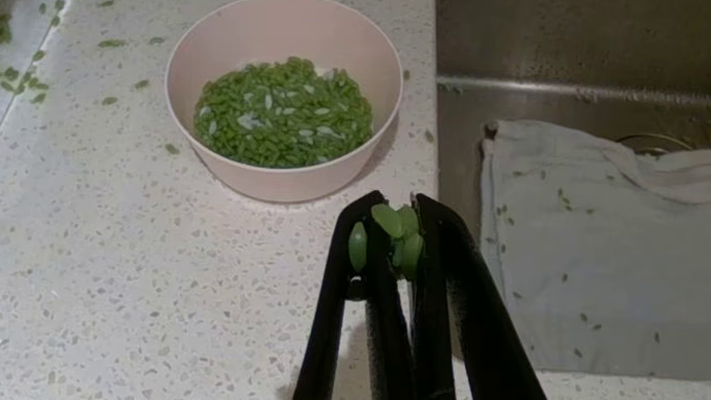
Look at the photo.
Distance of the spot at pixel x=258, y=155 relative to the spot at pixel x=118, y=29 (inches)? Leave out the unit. 5.4
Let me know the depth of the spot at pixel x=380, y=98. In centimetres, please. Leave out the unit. 35.9
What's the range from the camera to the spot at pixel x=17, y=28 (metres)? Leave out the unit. 0.399
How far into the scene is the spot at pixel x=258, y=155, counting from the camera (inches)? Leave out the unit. 13.6
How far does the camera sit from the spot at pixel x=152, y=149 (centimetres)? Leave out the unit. 36.1
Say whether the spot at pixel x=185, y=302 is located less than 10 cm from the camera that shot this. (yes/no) No
